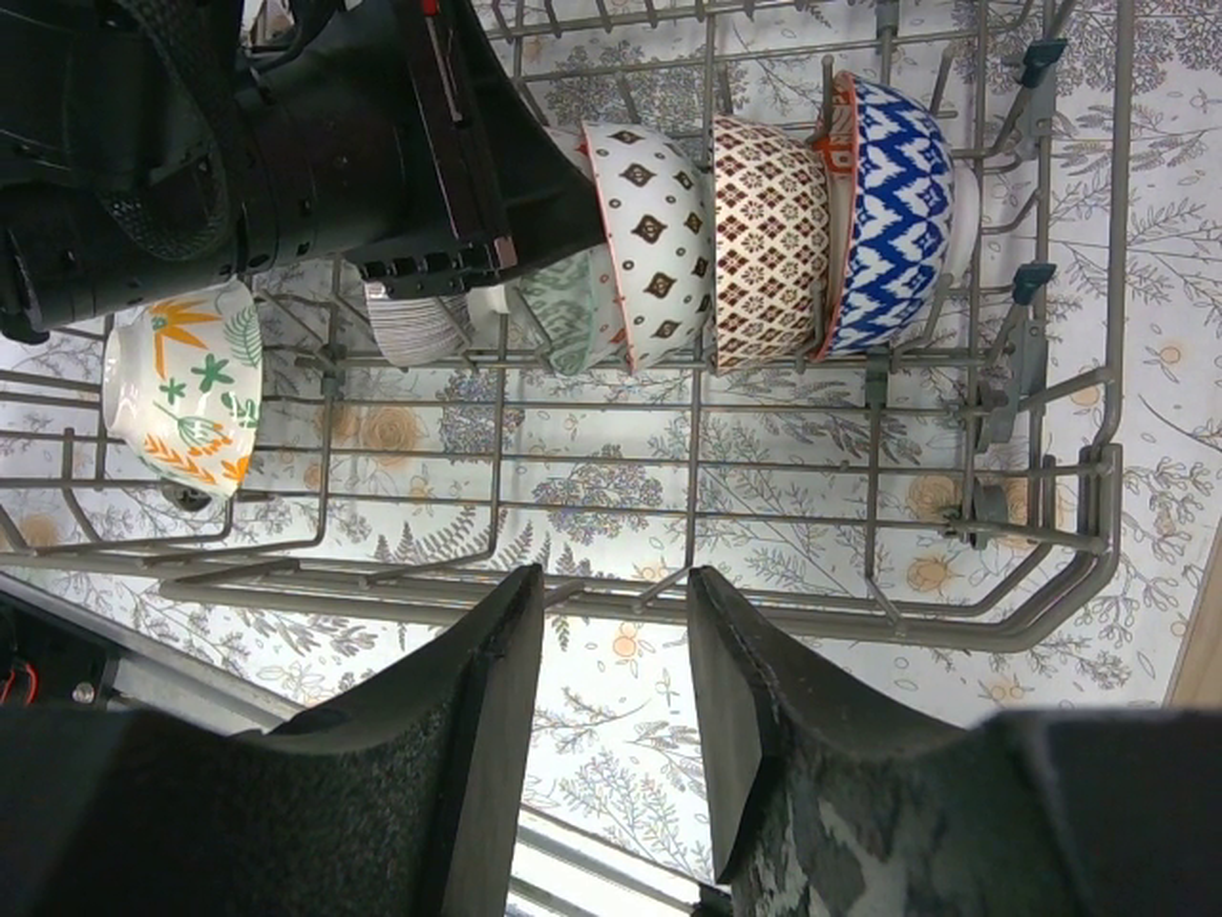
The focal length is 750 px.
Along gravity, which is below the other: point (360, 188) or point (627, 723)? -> point (627, 723)
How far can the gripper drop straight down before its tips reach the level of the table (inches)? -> 10.7 inches
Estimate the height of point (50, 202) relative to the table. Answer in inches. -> 11.5 inches
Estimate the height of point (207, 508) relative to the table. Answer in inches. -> 0.0 inches
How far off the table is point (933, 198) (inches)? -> 5.3 inches
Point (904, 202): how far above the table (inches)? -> 5.5 inches
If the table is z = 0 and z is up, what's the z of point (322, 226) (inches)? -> 9.3 inches
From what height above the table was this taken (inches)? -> 16.4 inches
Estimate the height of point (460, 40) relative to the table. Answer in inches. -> 8.5 inches
